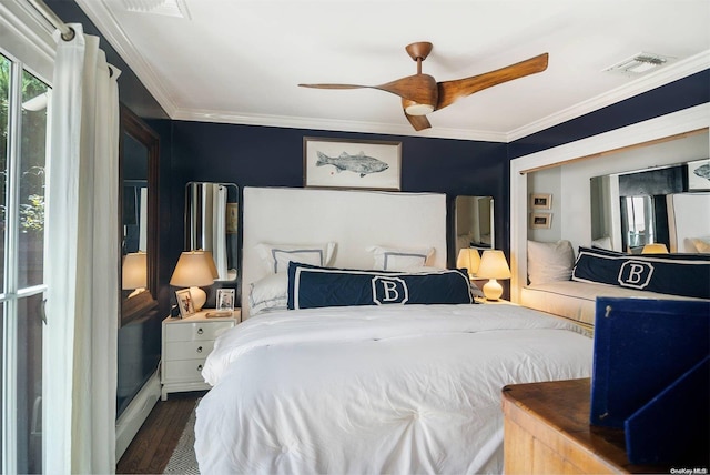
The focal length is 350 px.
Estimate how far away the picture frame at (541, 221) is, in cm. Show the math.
Edge pixels: (530, 220), (551, 220)
Actual size ~ 24.3 cm
Size in pixels = 551 - 530 = 21 px
Depth = focal length * actual size / size in pixels = 350 * 24.3 / 21 = 405.0 cm
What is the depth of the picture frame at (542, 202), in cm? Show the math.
Edge pixels: (530, 199), (552, 199)
Actual size ~ 24.4 cm
Size in pixels = 552 - 530 = 22 px
Depth = focal length * actual size / size in pixels = 350 * 24.4 / 22 = 388.2 cm
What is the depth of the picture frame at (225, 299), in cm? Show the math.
Edge pixels: (225, 288), (225, 310)
Actual size ~ 20.2 cm
Size in pixels = 310 - 288 = 22 px
Depth = focal length * actual size / size in pixels = 350 * 20.2 / 22 = 321.4 cm
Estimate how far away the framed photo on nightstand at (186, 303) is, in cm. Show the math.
Edge pixels: (181, 289), (188, 316)
Actual size ~ 23.4 cm
Size in pixels = sqrt((188 - 181)**2 + (316 - 289)**2) = 28 px
Depth = focal length * actual size / size in pixels = 350 * 23.4 / 28 = 292.5 cm
